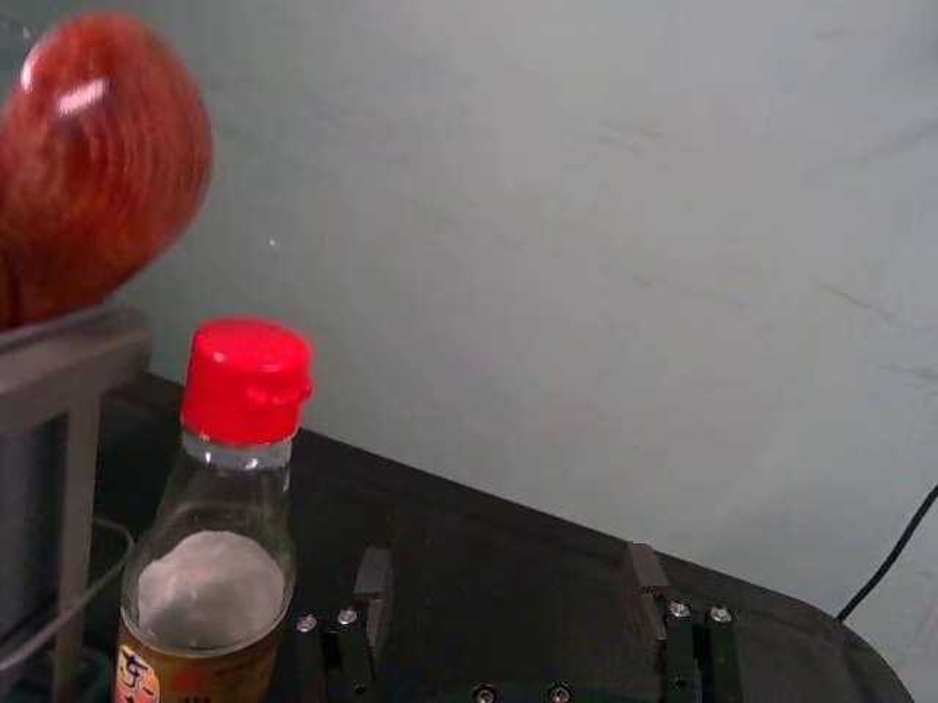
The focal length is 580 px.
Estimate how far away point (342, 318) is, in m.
0.701
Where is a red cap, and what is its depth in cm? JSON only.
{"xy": [249, 384], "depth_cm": 13.4}
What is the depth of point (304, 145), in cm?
64.2
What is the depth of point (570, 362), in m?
0.679
